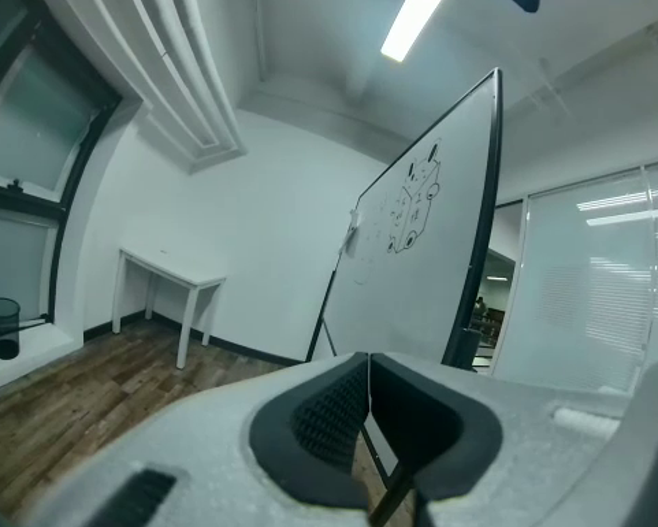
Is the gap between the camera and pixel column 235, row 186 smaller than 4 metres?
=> yes
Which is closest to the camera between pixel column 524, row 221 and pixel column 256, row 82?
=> pixel column 524, row 221
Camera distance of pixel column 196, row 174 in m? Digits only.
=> 2.06
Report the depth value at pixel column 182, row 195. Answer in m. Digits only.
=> 2.05
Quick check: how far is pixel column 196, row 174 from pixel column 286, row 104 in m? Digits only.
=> 1.36
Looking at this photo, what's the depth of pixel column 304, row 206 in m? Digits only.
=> 2.18
